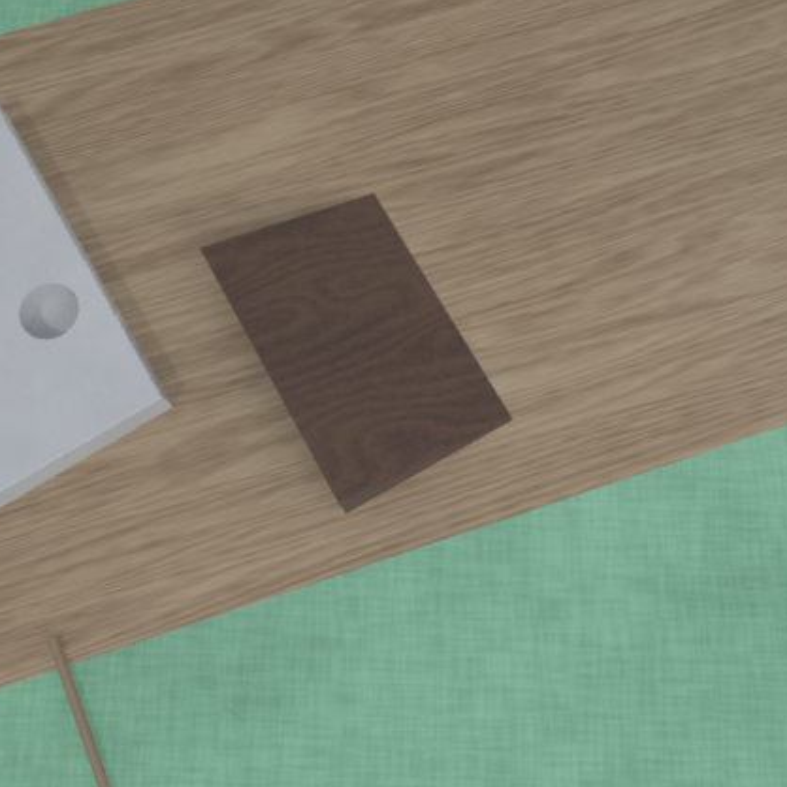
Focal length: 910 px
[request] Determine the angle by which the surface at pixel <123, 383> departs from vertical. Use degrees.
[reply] 90
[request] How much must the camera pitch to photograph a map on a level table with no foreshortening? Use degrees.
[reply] 15
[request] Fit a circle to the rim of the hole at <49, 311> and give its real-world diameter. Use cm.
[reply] 2.0
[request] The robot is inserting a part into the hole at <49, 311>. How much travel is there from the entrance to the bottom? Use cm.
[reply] 1.0
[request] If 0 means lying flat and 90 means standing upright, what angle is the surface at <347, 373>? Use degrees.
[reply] 20
